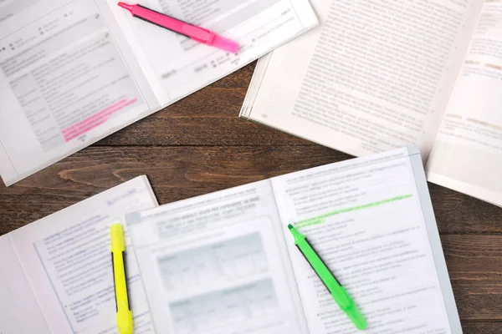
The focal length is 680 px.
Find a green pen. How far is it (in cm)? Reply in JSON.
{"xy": [329, 280], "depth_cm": 70.4}
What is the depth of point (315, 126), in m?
0.73
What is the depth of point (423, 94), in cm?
72.2
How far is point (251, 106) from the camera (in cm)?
73.3
